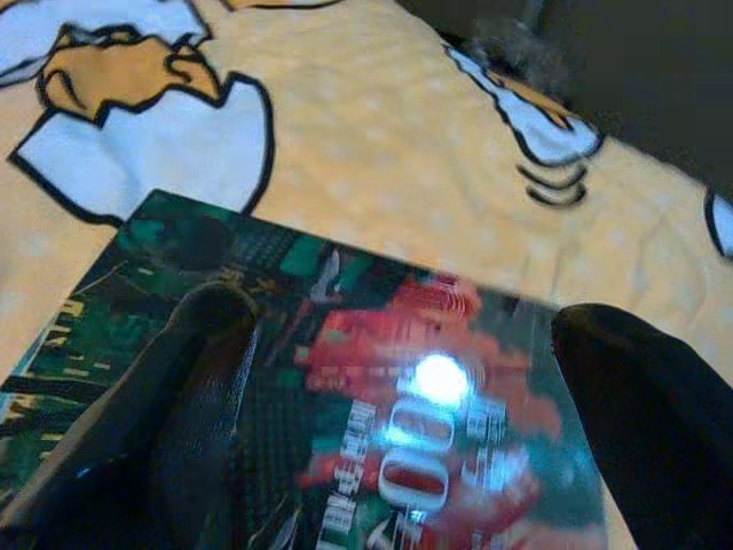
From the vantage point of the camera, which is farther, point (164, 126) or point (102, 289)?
point (164, 126)

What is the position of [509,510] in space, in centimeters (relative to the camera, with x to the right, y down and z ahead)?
(4.4, 7.5, 14.8)

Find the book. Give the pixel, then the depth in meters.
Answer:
(378, 434), 0.151 meters

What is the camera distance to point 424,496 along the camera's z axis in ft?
0.47

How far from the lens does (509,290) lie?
0.20m

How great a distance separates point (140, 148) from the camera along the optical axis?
0.22 metres

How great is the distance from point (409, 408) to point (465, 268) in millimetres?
73

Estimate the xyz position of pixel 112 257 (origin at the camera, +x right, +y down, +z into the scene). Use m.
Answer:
(-0.099, -0.007, 0.178)

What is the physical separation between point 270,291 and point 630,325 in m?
0.13

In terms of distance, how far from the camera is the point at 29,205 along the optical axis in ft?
0.63

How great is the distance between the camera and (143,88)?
0.25 m

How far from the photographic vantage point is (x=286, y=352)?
16.2 centimetres

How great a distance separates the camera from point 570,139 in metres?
0.29

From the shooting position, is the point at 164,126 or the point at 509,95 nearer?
the point at 164,126

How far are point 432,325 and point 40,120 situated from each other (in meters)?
0.21

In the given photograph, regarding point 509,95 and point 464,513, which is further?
point 509,95

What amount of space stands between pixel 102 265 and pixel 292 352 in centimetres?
8.1

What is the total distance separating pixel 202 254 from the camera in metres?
0.18
